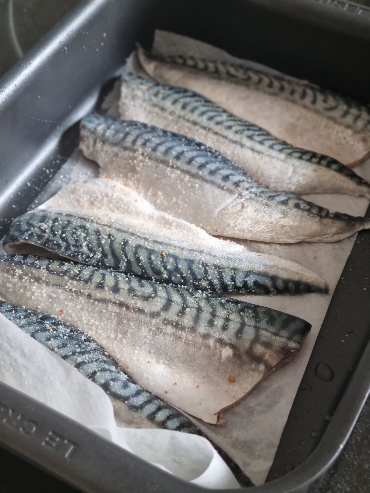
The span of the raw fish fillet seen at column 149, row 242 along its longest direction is 20.5 cm.
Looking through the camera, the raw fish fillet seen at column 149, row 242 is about 44.2 cm away.
